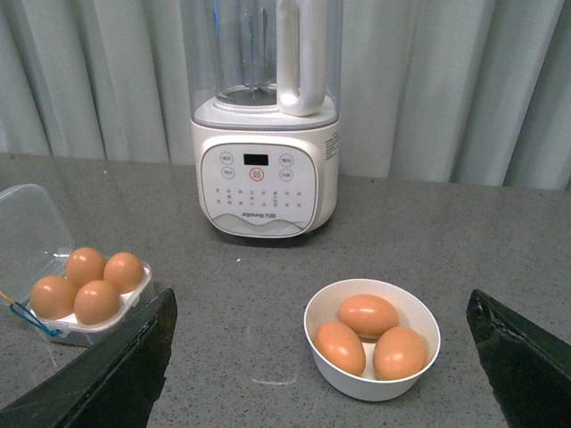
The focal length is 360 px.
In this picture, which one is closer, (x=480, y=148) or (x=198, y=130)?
(x=198, y=130)

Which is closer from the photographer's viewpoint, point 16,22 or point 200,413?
point 200,413

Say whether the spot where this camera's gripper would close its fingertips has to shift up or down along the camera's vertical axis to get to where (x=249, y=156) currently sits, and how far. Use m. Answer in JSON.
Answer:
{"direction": "up", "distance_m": 0.098}

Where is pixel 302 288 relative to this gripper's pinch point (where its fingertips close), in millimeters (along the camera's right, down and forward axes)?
(13, 63, 335)

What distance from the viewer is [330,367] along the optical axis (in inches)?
11.54

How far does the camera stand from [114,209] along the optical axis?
24.21 inches

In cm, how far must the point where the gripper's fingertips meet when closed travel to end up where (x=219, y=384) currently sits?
26.7

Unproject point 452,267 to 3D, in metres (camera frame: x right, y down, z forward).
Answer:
(0.221, 0.064, 0.470)

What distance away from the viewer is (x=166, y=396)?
1.031 ft

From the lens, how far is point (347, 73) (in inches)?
25.25

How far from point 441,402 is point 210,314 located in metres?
0.245

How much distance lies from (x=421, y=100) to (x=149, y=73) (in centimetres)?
52.0

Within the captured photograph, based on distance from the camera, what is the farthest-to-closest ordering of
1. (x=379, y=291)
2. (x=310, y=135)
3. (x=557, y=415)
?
(x=310, y=135)
(x=379, y=291)
(x=557, y=415)

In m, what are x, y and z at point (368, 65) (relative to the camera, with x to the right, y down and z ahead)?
(0.146, -0.273, 0.631)

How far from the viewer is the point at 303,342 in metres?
0.365

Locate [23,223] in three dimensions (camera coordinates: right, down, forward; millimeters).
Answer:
(-283, 5, 379)

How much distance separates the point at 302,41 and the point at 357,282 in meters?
0.270

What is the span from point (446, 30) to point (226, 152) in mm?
441

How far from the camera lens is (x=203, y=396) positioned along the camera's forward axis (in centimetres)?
31.4

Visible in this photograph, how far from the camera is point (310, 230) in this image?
1.669 ft

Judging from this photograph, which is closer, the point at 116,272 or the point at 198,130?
the point at 116,272

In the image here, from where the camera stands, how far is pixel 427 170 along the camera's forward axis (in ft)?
2.354

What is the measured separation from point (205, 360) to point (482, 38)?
63.9 cm

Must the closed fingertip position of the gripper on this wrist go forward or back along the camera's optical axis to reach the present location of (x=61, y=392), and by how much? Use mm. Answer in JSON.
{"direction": "back", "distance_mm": 37}

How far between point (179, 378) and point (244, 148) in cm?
25.8

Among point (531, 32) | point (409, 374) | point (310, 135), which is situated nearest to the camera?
point (409, 374)

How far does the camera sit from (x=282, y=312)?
40.0cm
